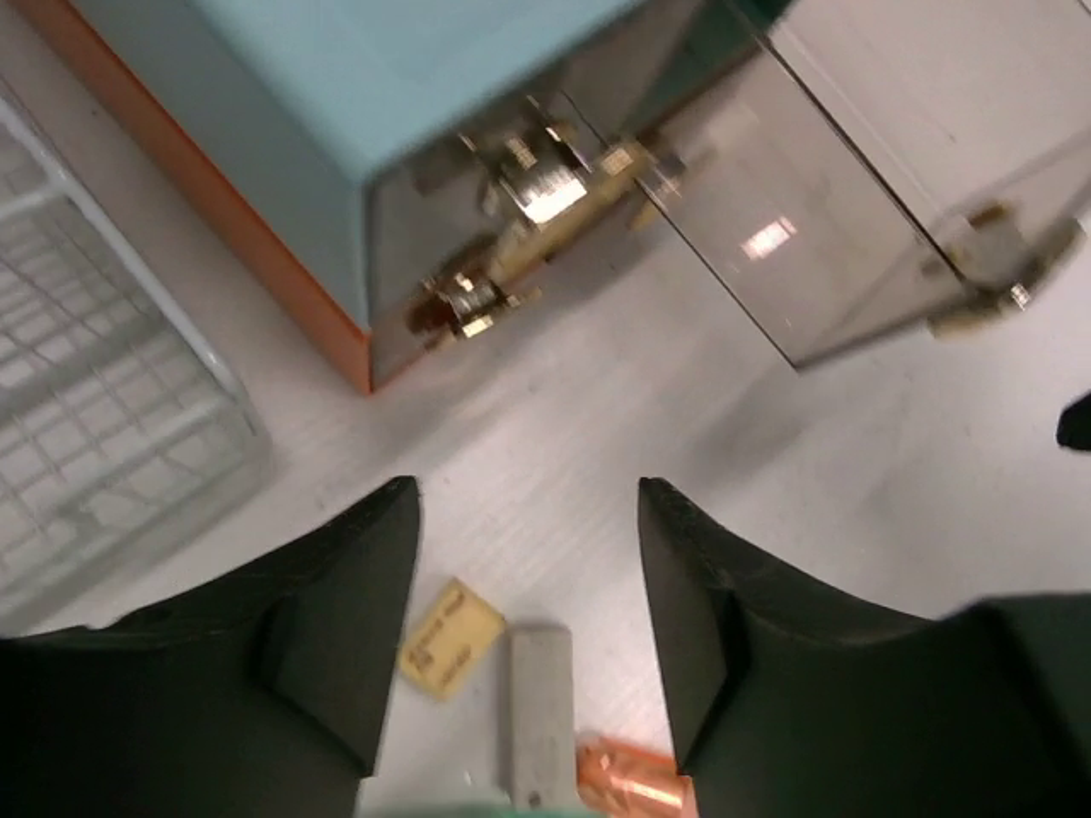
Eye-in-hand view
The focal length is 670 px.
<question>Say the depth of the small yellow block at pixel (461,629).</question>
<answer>21 centimetres</answer>
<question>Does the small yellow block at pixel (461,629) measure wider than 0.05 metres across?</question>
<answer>no</answer>
